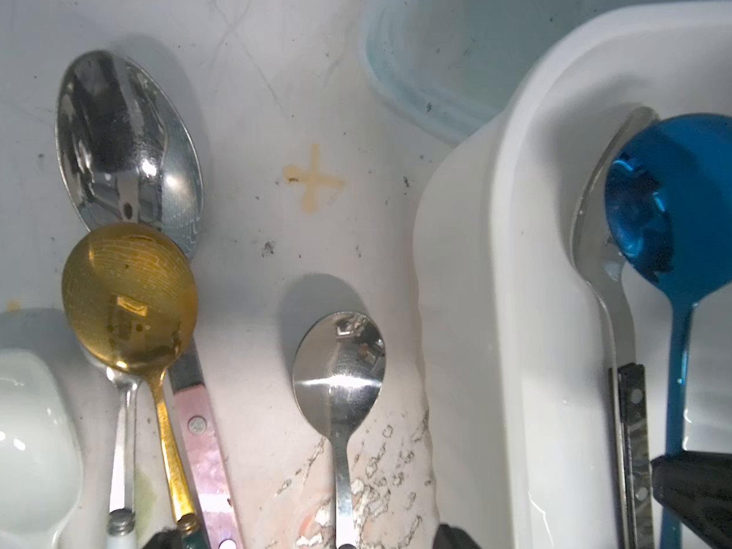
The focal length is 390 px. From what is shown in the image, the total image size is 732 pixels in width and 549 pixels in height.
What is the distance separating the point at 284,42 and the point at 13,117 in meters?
0.09

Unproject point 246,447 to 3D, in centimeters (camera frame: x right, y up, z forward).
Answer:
(-4.6, -6.2, 14.3)

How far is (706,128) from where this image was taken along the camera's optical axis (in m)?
0.15

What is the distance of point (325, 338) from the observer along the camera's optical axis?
13.4cm

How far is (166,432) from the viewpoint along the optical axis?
0.395 ft

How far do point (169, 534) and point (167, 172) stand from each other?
0.09 meters

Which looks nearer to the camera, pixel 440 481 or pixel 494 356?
pixel 494 356

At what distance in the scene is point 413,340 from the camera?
166mm

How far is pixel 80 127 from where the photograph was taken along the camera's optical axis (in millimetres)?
104

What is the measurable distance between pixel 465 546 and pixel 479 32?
0.563 feet

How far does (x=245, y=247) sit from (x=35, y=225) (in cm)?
6.9

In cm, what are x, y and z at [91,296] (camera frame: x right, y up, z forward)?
(-8.4, -0.6, 10.9)

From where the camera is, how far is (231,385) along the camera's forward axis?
0.14 metres

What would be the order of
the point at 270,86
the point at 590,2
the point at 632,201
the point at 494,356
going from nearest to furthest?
1. the point at 494,356
2. the point at 270,86
3. the point at 632,201
4. the point at 590,2

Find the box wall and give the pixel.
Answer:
[476, 303]

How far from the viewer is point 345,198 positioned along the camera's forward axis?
0.15 metres

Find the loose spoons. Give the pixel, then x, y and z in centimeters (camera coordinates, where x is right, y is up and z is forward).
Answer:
(130, 297), at (-7.4, -0.7, 11.4)

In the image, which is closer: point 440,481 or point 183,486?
point 183,486

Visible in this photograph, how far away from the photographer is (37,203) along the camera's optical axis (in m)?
0.12
